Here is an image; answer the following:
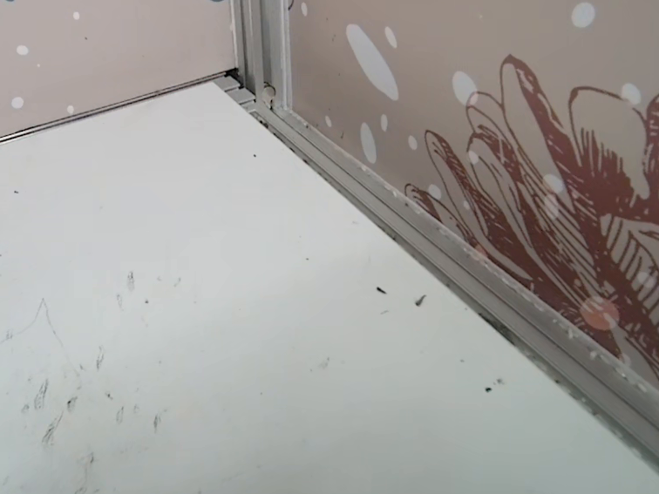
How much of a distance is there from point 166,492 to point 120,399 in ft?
0.155

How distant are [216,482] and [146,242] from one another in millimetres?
146

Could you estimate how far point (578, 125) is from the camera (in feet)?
0.974

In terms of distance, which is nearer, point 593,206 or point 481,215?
point 593,206

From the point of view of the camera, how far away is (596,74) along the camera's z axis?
10.99 inches

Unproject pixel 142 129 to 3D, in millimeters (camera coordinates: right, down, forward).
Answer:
(-142, -83, 420)

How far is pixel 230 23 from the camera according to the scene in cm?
50.6

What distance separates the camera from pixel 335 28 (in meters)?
0.436

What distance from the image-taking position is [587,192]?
30.9cm

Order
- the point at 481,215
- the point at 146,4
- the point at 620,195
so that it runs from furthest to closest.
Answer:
the point at 146,4 > the point at 481,215 > the point at 620,195

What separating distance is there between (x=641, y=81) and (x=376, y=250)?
5.41 inches

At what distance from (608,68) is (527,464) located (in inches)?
6.25

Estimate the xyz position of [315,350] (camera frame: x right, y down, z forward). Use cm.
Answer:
(-0.9, 4.3, 27.5)

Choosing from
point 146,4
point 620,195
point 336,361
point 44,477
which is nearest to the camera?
point 44,477

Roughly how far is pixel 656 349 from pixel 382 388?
0.466 feet

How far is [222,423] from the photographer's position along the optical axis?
0.244 meters

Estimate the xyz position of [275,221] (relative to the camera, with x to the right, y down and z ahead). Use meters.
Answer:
(-0.033, -0.014, 0.344)

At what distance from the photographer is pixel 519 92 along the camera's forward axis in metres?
0.318

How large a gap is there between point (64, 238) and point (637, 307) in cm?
30.1

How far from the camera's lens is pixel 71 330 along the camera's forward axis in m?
0.276

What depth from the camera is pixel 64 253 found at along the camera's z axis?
31.7 cm

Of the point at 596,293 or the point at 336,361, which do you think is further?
the point at 596,293

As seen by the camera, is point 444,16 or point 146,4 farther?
point 146,4
